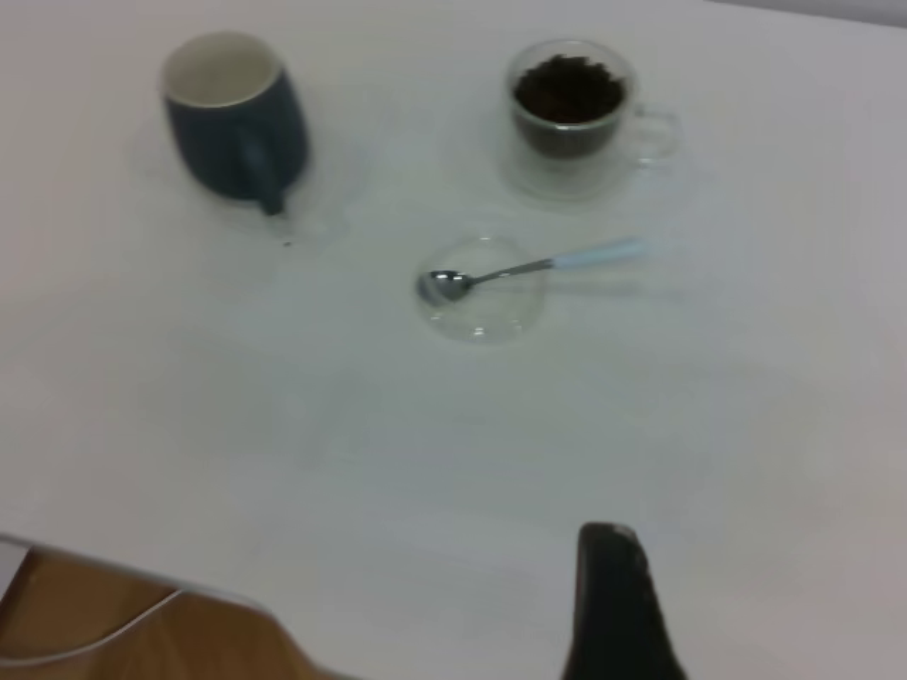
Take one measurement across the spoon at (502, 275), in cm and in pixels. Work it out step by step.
Actual size ≈ 15.2 cm
Opposite edges: (419, 292), (644, 247)
Apparent size = √((644 - 419)² + (292 - 247)²) = 229 px
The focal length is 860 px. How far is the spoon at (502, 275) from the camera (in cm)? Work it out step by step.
Distance = focal length · actual size / apparent size = 860 · 15.2 / 229 = 57.1 cm
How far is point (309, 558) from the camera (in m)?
0.47
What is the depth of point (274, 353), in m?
0.54
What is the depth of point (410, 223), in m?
0.59
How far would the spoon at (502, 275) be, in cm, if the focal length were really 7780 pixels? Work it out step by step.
Distance = focal length · actual size / apparent size = 7780 · 15.2 / 229 = 516.4 cm
